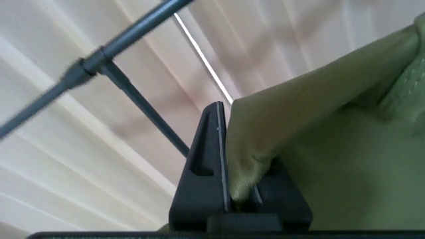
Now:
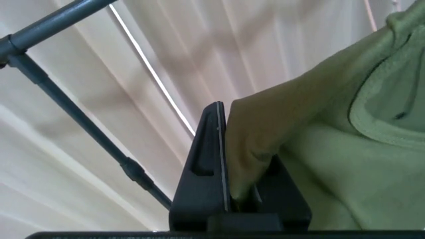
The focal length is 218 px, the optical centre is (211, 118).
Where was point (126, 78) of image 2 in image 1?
[187, 79]
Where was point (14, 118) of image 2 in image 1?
[94, 121]
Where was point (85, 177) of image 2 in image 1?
[151, 174]
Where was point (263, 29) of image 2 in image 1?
[327, 17]
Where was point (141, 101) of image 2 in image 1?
[201, 101]
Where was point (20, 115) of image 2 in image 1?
[99, 118]
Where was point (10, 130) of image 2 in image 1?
[92, 131]
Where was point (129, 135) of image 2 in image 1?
[189, 134]
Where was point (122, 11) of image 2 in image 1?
[184, 15]
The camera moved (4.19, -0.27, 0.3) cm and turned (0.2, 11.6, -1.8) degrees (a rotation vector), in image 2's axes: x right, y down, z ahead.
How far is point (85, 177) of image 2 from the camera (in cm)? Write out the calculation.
Match in image 1: (151, 174)
Lens distortion: small
With the camera's turn undone = (151, 174) rotated by (-0.2, -11.6, 1.8) degrees = (98, 177)
Disparity in x = 98 - 85 = 13 px
Pixels from centre = 98 - 211 = -113 px
Depth = (focal length * move right - pixels from centre * move ahead) / disparity = (218 * 4.19 - (-113) * 0.3) / 13 = (913.42 - (-33.9)) / 13 = 947.32 / 13 = 72.9 cm
